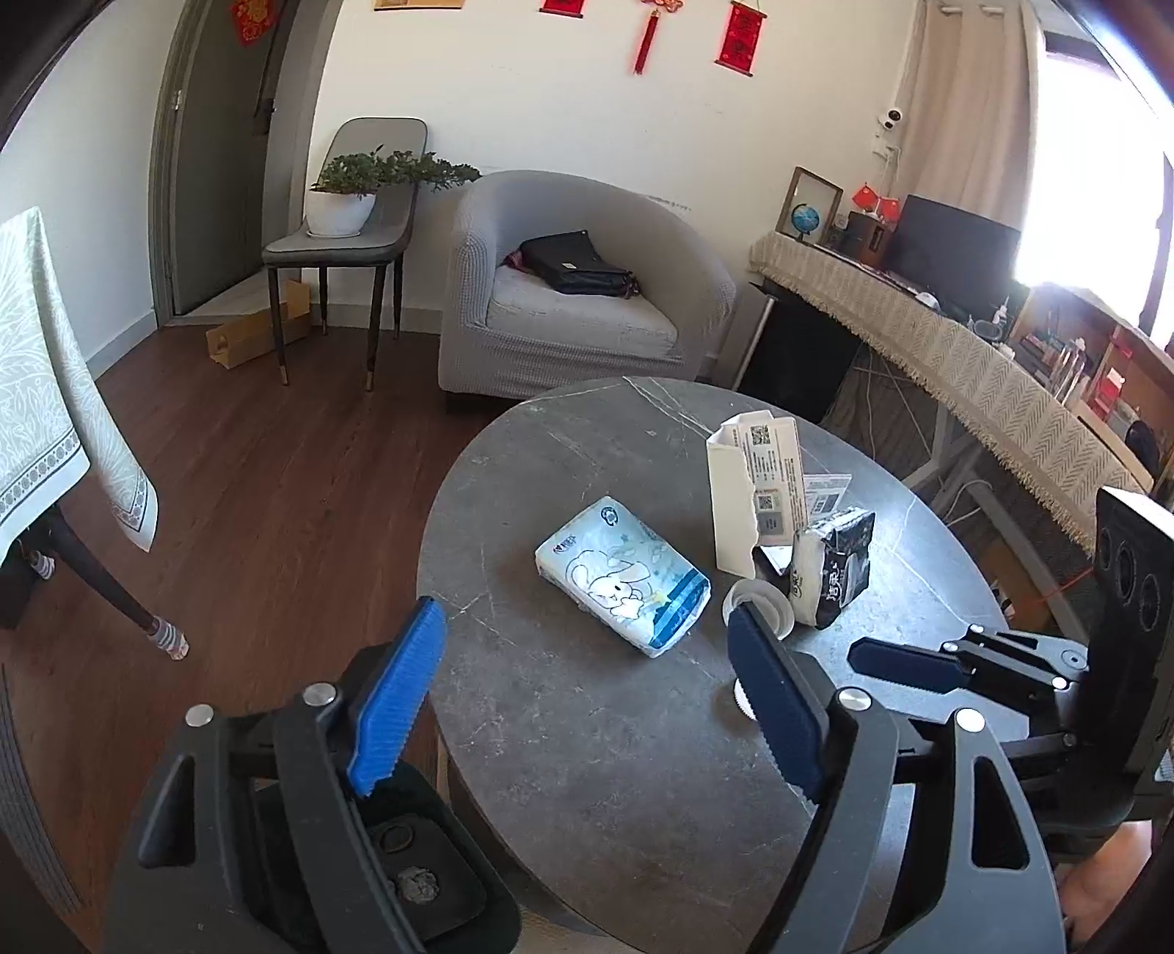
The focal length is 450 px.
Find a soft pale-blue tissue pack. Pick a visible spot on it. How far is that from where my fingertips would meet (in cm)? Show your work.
Where the fingertips would meet: at (581, 604), depth: about 13.1 cm
Soft pale-blue tissue pack: at (621, 574), depth: about 20.9 cm
Ahead = object depth - fingertip depth = 20.9 - 13.1 = 7.8 cm
Right of the fingertips: about 1.9 cm
Down from the fingertips: about 0.7 cm
Total distance = sqrt(ahead^2 + right^2 + down^2) = sqrt(7.8^2 + 1.9^2 + 0.7^2) = 8.1 cm
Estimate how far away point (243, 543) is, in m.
0.719
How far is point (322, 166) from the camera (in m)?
1.078
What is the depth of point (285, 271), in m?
1.349
